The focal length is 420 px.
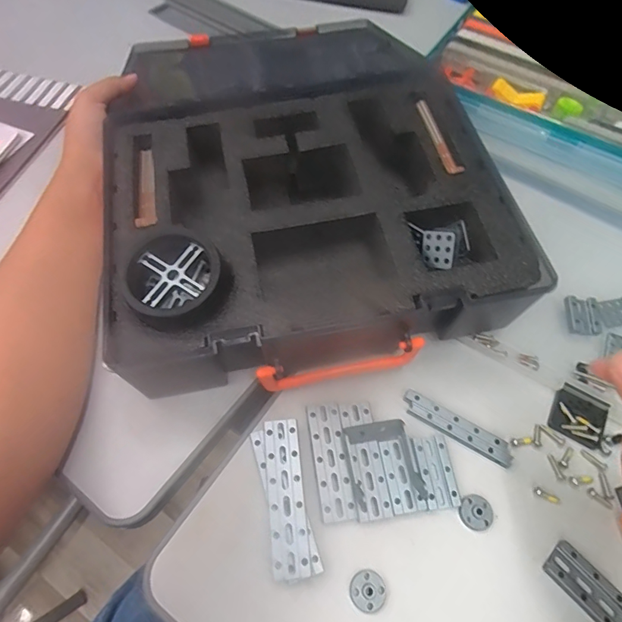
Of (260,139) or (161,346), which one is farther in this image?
(260,139)

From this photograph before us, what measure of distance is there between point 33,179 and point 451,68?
0.473m

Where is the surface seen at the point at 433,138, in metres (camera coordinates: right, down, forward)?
(0.105, -0.148, 0.359)

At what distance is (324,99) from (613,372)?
1.004ft

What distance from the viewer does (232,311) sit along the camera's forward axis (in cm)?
27.9

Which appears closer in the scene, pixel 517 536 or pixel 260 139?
pixel 517 536

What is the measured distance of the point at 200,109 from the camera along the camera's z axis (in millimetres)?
366

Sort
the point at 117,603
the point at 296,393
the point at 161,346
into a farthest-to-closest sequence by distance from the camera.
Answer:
the point at 117,603 → the point at 296,393 → the point at 161,346

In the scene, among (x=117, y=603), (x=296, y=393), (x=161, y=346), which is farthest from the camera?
(x=117, y=603)

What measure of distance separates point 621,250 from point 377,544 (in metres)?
0.372

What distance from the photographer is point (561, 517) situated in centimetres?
28.9

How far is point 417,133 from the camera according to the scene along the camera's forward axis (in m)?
0.352

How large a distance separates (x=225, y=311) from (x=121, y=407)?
11.6 cm

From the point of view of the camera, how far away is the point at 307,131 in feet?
1.163

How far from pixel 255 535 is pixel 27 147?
439mm

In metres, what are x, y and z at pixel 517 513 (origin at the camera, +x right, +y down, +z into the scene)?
(0.142, 0.140, 0.289)

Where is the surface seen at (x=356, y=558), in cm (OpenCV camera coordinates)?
(2.9, 15.9, 26.9)

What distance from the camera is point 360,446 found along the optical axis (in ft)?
0.979

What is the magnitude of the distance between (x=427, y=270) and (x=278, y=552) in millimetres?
207

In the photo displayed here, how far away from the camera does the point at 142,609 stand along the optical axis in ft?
1.280

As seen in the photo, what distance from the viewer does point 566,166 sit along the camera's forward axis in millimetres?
445

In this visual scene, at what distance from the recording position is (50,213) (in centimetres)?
33.2

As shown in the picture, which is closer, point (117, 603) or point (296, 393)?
point (296, 393)
